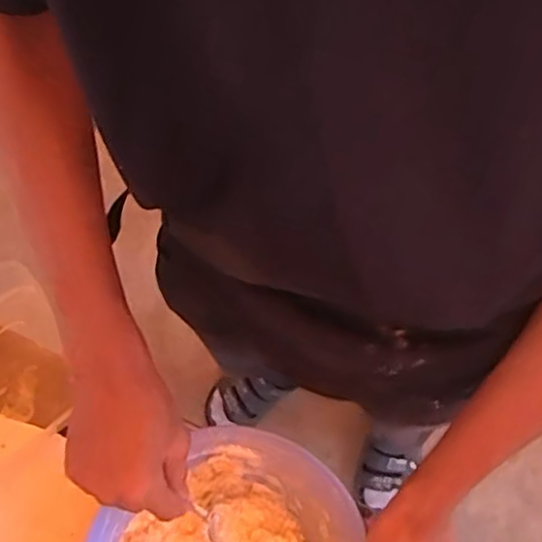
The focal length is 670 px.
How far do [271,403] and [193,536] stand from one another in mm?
720

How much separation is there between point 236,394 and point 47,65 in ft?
3.160

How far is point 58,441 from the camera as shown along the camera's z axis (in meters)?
0.610

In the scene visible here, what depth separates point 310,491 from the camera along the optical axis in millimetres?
562

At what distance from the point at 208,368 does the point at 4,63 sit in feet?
3.194

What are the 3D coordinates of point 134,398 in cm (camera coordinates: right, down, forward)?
(-9.1, 8.4, 44.4)

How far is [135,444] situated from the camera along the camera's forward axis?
44.1 cm

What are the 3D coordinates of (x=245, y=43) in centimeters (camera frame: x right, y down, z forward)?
(-1.0, -9.0, 26.2)

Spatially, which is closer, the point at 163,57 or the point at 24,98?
the point at 163,57

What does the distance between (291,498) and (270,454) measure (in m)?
0.041

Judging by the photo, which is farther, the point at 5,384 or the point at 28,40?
the point at 5,384

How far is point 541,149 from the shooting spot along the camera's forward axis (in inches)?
9.27

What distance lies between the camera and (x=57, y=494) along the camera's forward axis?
1.981 feet

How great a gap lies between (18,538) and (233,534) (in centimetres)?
19.8

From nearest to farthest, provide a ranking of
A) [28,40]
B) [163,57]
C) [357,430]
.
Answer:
[163,57] < [28,40] < [357,430]

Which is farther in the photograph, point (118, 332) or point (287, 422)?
point (287, 422)

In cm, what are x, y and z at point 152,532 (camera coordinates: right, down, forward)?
(-9.7, 21.3, 55.2)

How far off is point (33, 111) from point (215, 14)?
0.162m

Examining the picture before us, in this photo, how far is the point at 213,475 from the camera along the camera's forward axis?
1.862ft

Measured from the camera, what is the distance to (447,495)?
43.3 centimetres

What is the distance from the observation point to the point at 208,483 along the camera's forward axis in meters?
0.565

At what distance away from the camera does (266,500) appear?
550 millimetres

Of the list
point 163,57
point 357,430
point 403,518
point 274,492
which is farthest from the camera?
point 357,430
